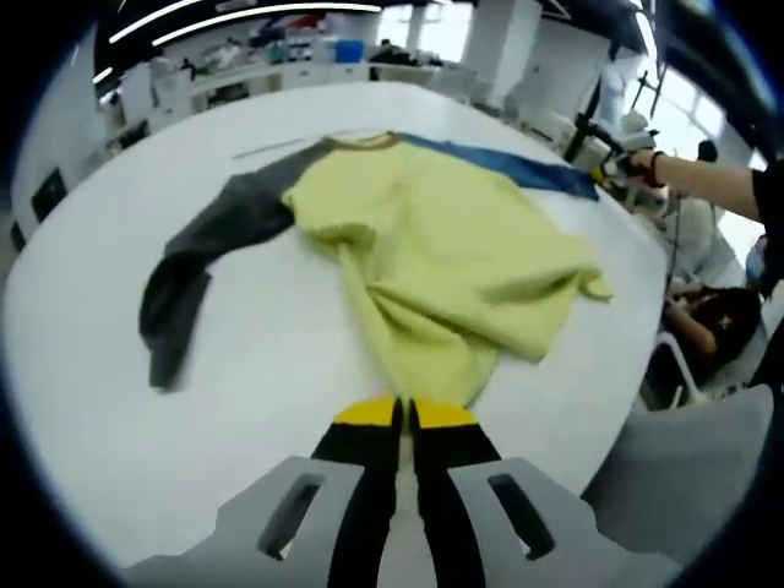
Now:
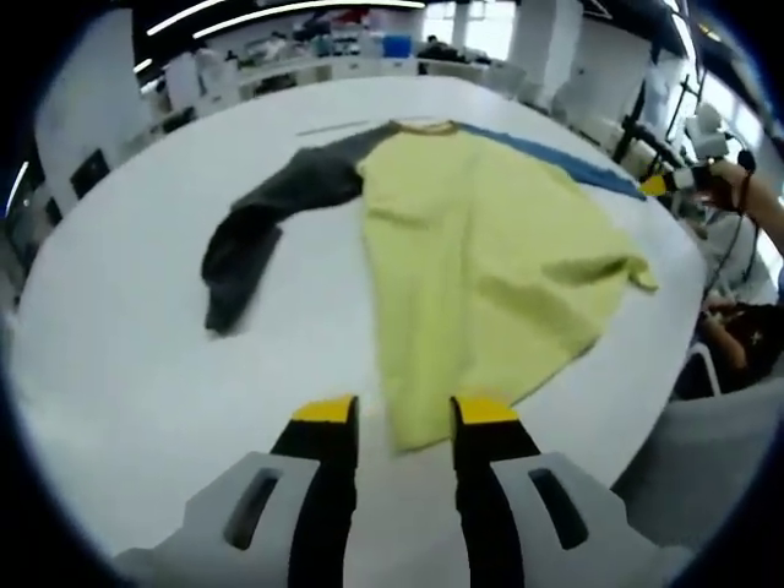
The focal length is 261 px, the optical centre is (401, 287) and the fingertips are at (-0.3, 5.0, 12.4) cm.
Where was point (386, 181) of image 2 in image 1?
[318, 207]
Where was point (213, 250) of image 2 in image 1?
[148, 302]
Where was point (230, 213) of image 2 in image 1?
[162, 260]
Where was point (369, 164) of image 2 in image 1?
[298, 192]
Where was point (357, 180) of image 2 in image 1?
[286, 210]
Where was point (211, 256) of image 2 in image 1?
[147, 309]
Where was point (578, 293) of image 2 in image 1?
[526, 310]
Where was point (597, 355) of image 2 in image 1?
[549, 373]
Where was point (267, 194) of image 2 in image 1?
[194, 236]
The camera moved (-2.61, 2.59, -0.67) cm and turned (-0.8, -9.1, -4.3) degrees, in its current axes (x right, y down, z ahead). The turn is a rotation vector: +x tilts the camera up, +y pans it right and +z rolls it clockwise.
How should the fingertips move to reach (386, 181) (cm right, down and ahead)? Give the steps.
In image 1: (318, 207)
Lens distortion: too large to triangulate
Estimated depth ≈ 24.8 cm
Right of the camera ≈ -1.5 cm
Down from the camera ≈ -10.7 cm
From the fingertips = (right, down, depth) - fingertips = (-1.5, -10.7, 24.8) - (-0.3, 5.0, 12.4) = (-1.2, -15.7, 12.4) cm
Between the fingers? no
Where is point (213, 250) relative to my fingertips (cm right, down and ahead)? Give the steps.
In image 1: (148, 302)
Lens distortion: too large to triangulate
Estimated depth ≈ 17.4 cm
Right of the camera ≈ -15.6 cm
Down from the camera ≈ -3.1 cm
From the fingertips = (right, down, depth) - fingertips = (-15.6, -3.1, 17.4) - (-0.3, 5.0, 12.4) = (-15.3, -8.1, 5.0) cm
Between the fingers? no
